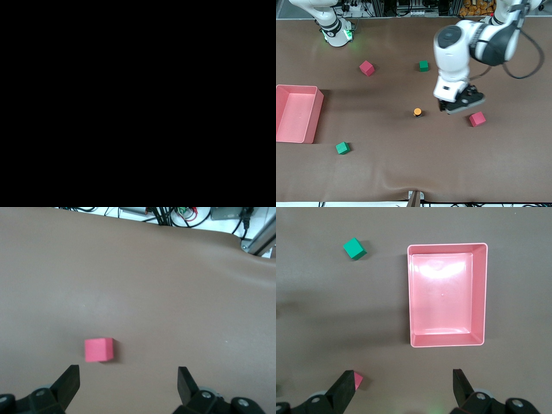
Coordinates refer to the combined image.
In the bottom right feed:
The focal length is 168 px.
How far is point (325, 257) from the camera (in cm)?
59.4
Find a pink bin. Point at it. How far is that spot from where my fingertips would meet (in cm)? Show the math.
Where the fingertips would meet: pixel (404, 371), depth ≈ 16.4 cm
Pink bin: pixel (448, 343), depth ≈ 56.9 cm
Ahead = object depth - fingertip depth = 56.9 - 16.4 = 40.5 cm
Right of the fingertips ≈ 12.4 cm
Down from the fingertips ≈ 4.9 cm
Straight-line distance = sqrt(ahead^2 + right^2 + down^2) = sqrt(40.5^2 + 12.4^2 + 4.9^2) = 42.6 cm
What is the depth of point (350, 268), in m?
0.601
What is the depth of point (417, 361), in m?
0.664
